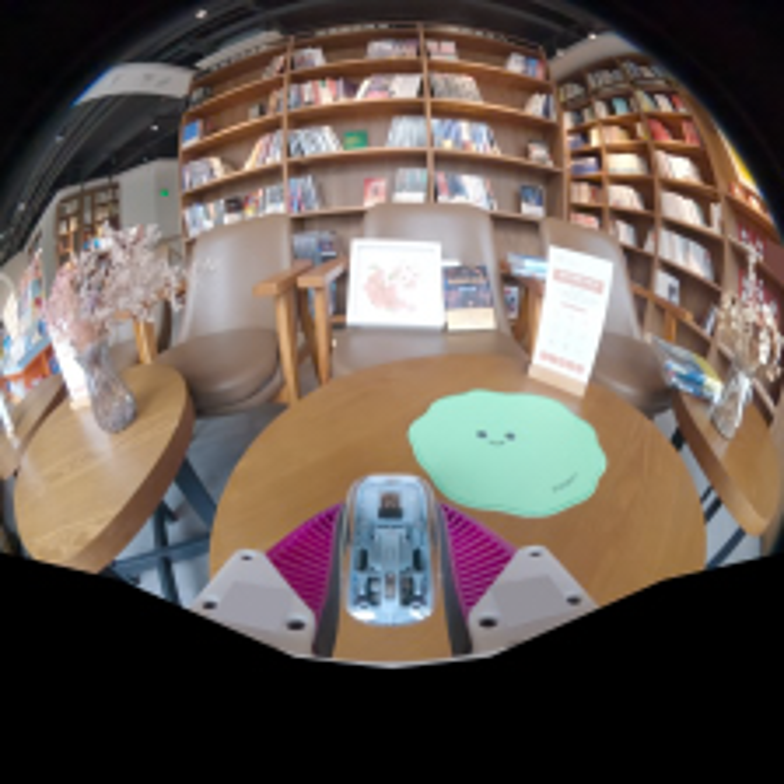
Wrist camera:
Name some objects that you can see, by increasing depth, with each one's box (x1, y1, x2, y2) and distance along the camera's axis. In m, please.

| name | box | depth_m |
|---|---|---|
| mint green mat | [410, 388, 606, 518] | 0.327 |
| white sign stand | [528, 248, 612, 396] | 0.386 |
| brown leather chair | [539, 217, 672, 416] | 0.756 |
| brown leather chair | [158, 214, 312, 416] | 0.858 |
| book | [444, 266, 497, 332] | 0.914 |
| white framed picture | [346, 238, 444, 329] | 0.925 |
| brown leather chair | [298, 203, 525, 382] | 0.937 |
| book | [525, 140, 553, 164] | 1.344 |
| book | [343, 130, 368, 150] | 1.473 |
| book | [522, 186, 546, 217] | 1.591 |
| book | [364, 178, 385, 206] | 1.716 |

